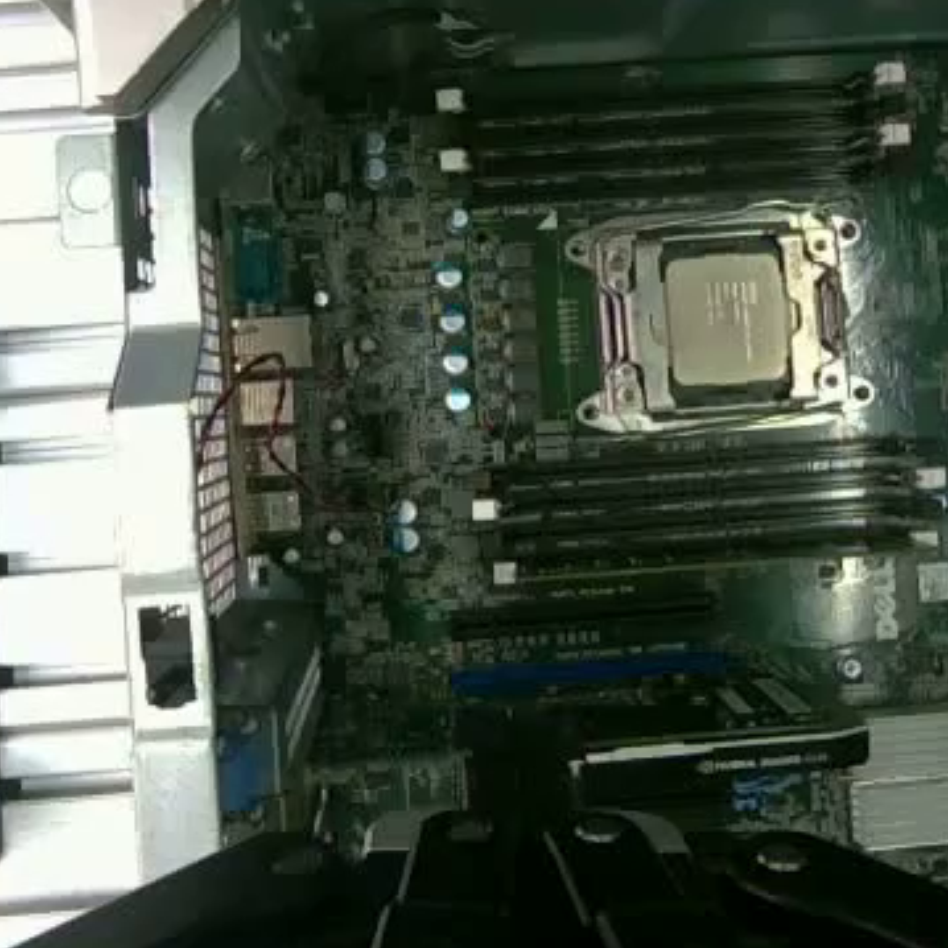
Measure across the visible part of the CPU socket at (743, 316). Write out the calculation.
Real size ≈ 8.3 cm
Opposite edges: (601, 328), (844, 308)
Size in pixels = √((844 - 601)² + (328 - 308)²) = 244 px
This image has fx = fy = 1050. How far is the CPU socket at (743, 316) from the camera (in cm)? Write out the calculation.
Depth = focal length × real size / size in pixels = 1050 × 8.3 / 244 = 35.7 cm
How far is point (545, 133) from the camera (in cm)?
35.8
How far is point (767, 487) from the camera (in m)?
0.36
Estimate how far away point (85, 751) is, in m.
0.37
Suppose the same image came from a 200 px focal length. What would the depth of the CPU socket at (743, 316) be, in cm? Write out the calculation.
Depth = focal length × real size / size in pixels = 200 × 8.3 / 244 = 6.8 cm
